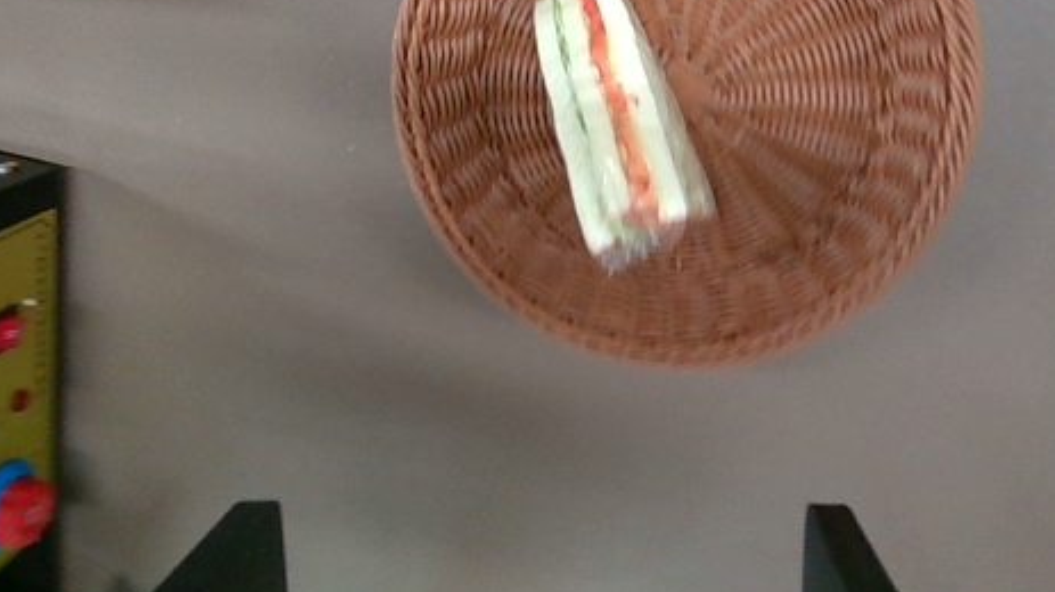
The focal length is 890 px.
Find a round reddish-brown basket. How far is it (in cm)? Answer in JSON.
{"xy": [839, 17], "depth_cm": 46.2}
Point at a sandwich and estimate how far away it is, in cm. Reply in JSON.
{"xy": [618, 119], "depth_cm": 40.4}
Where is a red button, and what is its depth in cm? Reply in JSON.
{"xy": [23, 513], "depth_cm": 53.3}
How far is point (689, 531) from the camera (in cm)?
59.1
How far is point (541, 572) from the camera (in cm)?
61.0
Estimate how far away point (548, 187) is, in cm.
50.4
